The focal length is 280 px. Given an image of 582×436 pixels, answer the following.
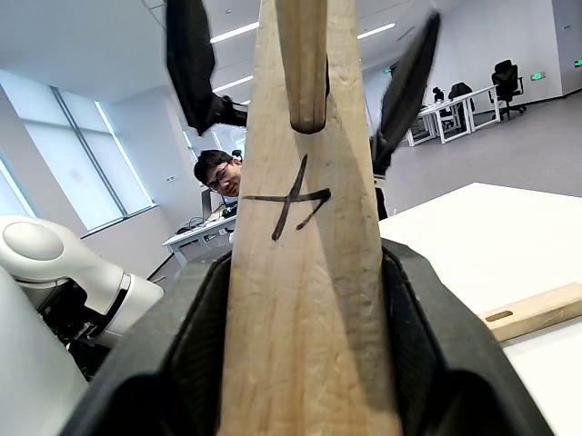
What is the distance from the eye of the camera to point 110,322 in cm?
29.5

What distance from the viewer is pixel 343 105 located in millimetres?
97

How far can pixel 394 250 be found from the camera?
0.078m

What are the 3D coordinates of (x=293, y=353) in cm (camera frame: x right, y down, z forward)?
(-0.3, 3.2, 7.1)

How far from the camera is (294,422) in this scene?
0.067 metres

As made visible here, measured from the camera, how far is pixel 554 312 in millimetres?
301

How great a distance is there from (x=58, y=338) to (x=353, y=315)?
0.332 m

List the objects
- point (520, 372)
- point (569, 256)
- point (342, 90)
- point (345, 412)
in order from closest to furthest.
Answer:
point (345, 412)
point (342, 90)
point (520, 372)
point (569, 256)

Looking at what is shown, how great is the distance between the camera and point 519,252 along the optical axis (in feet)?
1.467

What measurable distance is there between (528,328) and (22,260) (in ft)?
1.697

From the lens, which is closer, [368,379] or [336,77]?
[368,379]

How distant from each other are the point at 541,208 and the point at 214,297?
686 millimetres

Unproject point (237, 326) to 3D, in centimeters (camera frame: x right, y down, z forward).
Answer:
(-1.8, 2.6, 7.4)

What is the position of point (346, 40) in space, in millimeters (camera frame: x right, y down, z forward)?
(17, -74, 107)

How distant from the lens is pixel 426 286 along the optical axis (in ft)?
0.209

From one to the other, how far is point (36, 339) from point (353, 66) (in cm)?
31.3

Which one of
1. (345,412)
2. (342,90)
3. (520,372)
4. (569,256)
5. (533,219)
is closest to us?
(345,412)

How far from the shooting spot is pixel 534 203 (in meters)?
0.573

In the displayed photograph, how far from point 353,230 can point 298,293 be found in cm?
2.4

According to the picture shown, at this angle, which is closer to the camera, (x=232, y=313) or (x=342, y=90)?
(x=232, y=313)

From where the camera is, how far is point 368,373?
6.9 centimetres

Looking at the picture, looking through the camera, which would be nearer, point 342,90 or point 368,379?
point 368,379

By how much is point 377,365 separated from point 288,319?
25 mm
